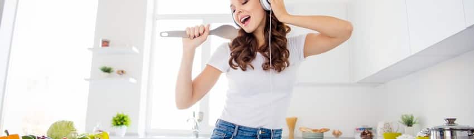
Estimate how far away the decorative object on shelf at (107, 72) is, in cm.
319.7
